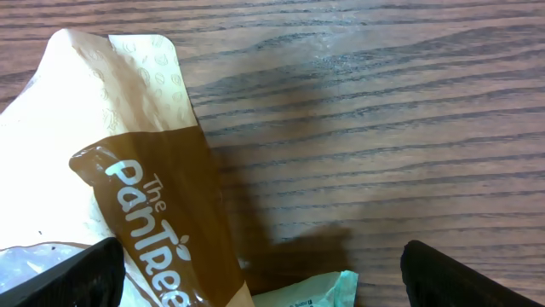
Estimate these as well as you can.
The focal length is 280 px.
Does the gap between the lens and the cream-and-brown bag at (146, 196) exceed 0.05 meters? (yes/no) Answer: yes
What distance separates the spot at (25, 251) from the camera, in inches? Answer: 4.1 inches
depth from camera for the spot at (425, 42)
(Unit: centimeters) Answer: 12.2 centimeters
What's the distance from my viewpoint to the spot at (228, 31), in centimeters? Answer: 12.8 centimeters
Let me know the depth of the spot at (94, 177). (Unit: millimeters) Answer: 88 millimeters
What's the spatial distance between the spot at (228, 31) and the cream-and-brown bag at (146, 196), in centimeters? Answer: 8.3 centimeters
